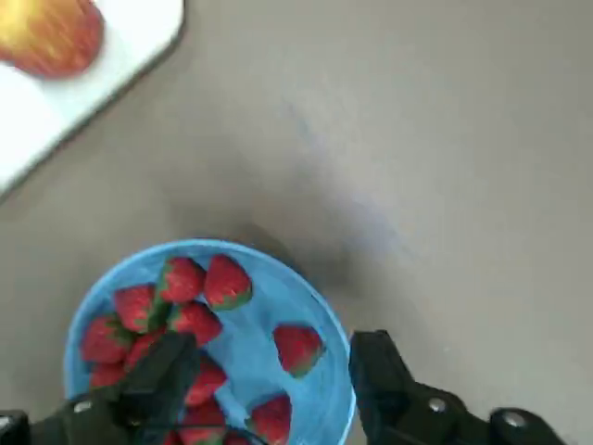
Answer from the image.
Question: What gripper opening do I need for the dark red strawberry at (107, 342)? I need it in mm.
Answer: 30mm.

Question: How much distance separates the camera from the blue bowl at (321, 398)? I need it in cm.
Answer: 25.3cm.

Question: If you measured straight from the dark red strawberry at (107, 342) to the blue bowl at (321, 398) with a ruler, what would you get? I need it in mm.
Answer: 150mm.

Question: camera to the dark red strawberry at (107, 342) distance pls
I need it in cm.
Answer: 23.4cm.

